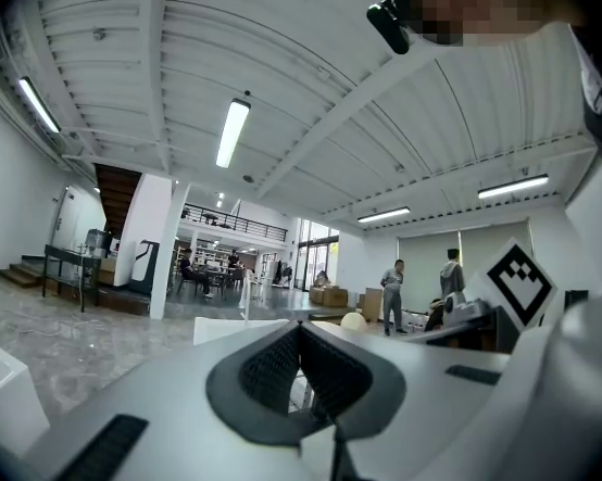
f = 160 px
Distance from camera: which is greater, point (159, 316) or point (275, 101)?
point (159, 316)
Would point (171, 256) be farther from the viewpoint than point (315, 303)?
nope
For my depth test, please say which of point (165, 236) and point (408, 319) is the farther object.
point (408, 319)
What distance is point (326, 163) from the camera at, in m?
2.38 meters
